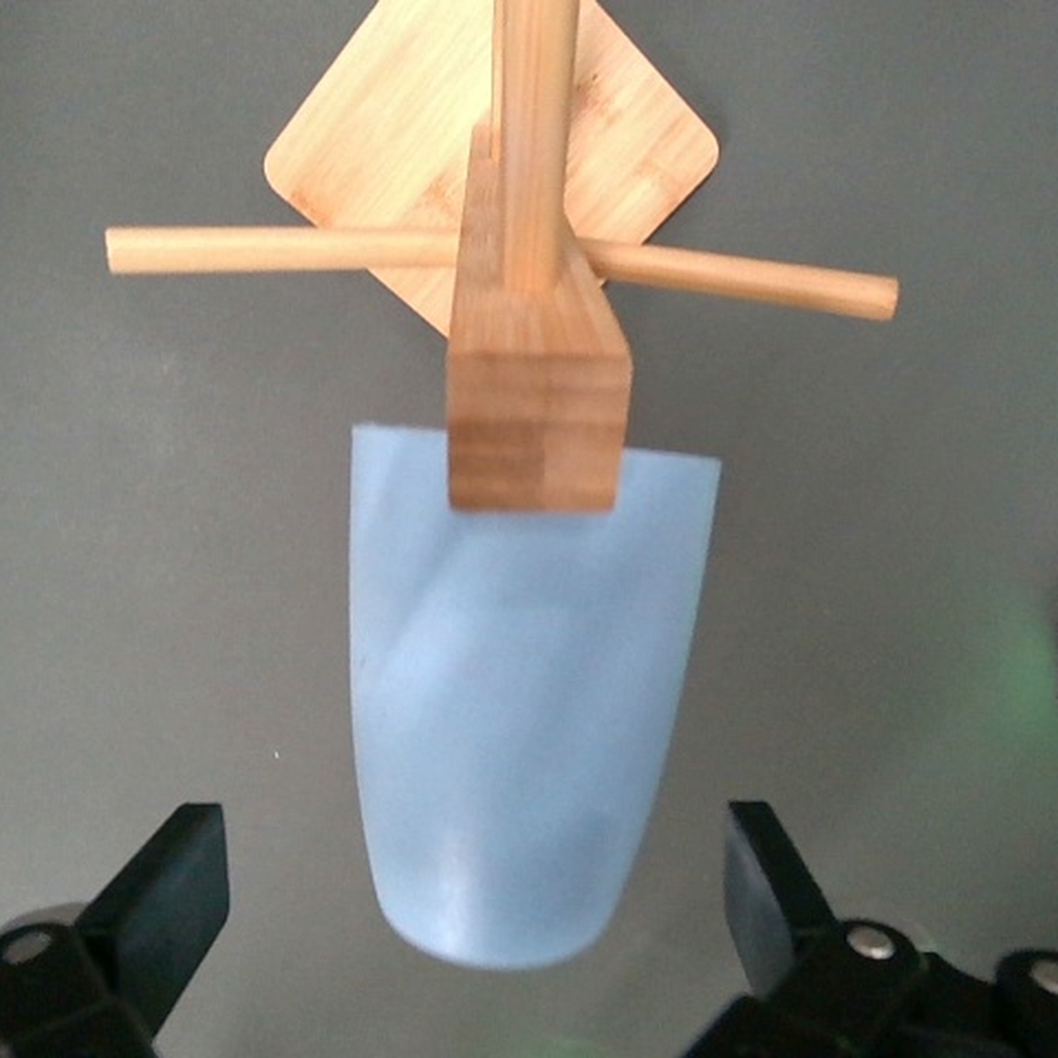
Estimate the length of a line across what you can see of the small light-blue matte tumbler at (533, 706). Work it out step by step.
Physical size ≈ 6.7 cm
Opposite edges: (350, 688), (673, 720)
Apparent size = √((673 - 350)² + (720 - 688)²) = 325 px
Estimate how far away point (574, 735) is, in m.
0.16
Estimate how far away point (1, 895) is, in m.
0.67
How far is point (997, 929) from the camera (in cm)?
72.6
